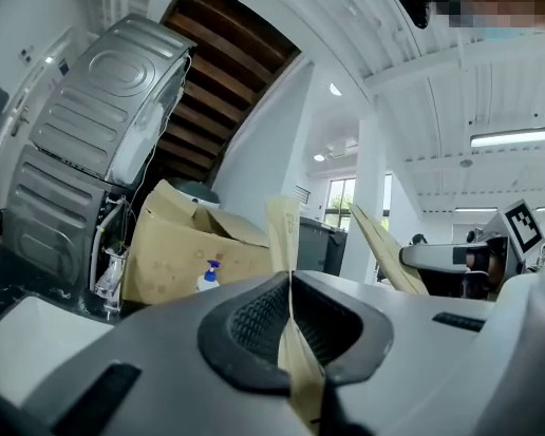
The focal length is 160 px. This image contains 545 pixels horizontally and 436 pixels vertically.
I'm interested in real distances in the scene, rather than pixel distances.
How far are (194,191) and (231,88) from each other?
3.496 feet

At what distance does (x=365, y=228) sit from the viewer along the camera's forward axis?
7.69 inches

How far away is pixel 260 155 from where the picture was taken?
125.8 cm

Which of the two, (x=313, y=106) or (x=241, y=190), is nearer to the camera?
(x=313, y=106)

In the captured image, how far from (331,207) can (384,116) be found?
3.241m

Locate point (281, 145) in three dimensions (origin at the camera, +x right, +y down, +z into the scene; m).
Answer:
(0.059, -0.511, 1.039)

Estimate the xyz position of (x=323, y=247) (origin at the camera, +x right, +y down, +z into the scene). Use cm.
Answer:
(43.1, 25.8, 131.4)

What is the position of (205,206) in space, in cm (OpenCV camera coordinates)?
(-41.2, -6.5, 94.6)

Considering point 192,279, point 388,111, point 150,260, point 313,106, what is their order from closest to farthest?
point 150,260, point 192,279, point 313,106, point 388,111

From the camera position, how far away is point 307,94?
95.7cm

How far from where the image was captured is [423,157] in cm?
196.3

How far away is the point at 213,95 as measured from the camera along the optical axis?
4.377 feet

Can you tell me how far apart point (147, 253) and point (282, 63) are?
5.703 ft

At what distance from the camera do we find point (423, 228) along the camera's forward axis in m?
4.074

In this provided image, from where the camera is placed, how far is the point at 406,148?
6.352 ft

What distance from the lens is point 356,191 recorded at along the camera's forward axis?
1386 mm

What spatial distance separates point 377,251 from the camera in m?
0.181

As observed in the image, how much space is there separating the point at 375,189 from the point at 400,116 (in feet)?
4.178

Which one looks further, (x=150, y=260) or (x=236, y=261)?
(x=236, y=261)

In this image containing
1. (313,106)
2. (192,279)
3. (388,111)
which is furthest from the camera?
(388,111)

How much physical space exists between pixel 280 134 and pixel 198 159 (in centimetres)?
131.0

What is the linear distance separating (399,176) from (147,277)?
141.05 inches
